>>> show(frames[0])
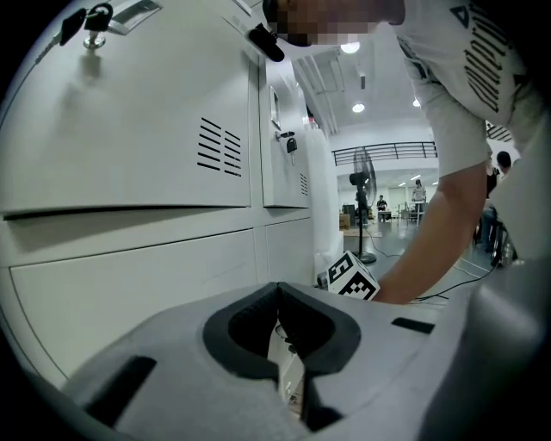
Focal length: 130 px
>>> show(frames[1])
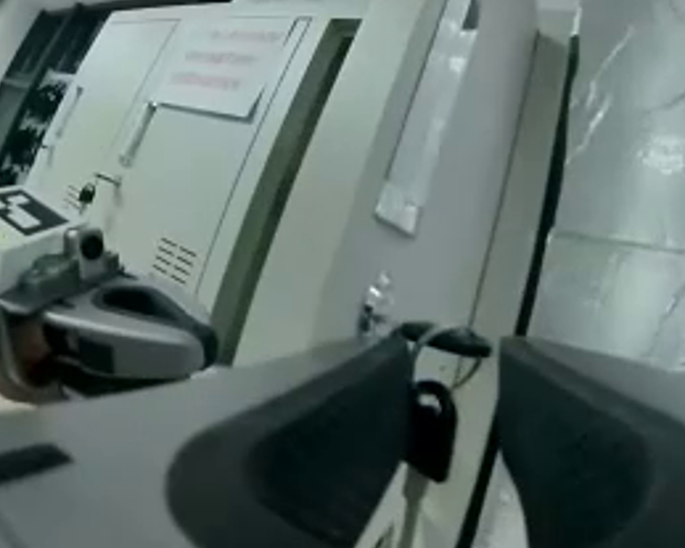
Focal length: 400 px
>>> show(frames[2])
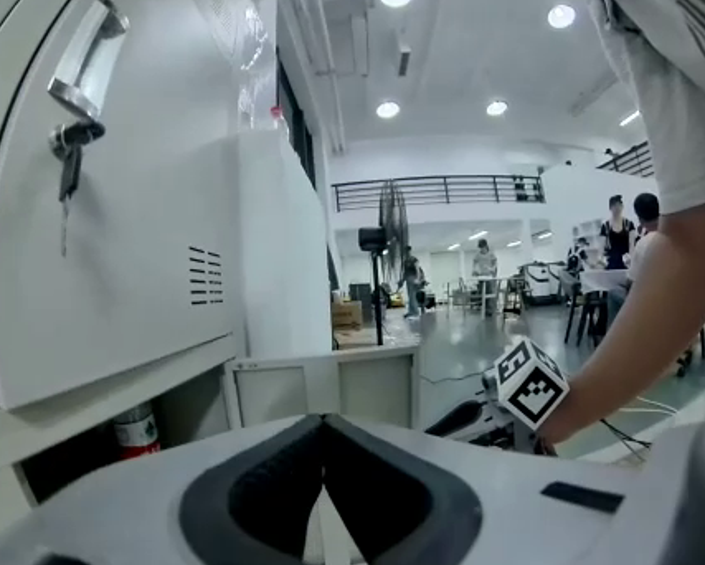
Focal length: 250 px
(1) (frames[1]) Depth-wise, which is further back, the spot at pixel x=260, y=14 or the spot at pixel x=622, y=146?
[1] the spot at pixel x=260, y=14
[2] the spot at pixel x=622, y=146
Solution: 1
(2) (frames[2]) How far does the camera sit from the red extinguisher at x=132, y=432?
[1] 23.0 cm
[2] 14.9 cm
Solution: 1
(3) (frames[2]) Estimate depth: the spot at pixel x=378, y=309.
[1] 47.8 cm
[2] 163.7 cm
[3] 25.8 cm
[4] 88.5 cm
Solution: 2
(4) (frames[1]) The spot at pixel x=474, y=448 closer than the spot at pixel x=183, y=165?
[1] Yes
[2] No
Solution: 1
